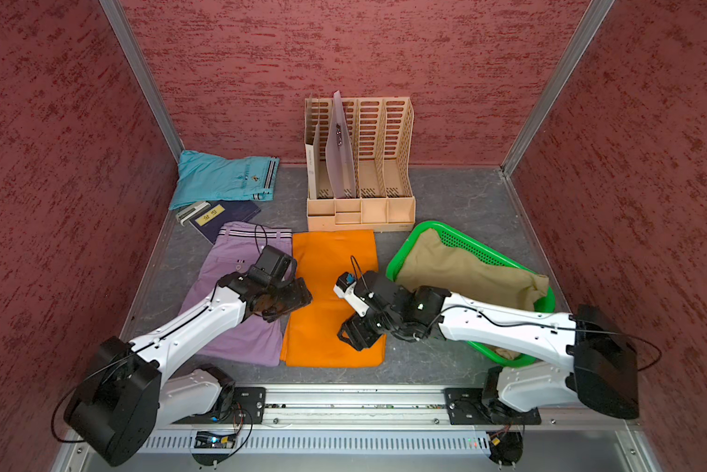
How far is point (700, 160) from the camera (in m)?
0.619
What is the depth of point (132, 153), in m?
0.943
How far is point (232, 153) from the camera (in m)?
1.226
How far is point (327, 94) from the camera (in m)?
1.036
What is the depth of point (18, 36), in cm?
60.1
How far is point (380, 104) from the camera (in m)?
1.060
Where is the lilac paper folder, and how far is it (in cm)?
(341, 170), 120.1 cm
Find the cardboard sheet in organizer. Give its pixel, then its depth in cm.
(311, 150), 86.4 cm
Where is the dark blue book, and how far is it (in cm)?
(209, 224), 105.0 cm
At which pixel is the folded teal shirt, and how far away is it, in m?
(202, 177), 1.155 m
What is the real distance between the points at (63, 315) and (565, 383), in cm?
92.8
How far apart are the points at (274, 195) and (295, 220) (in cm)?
12.1
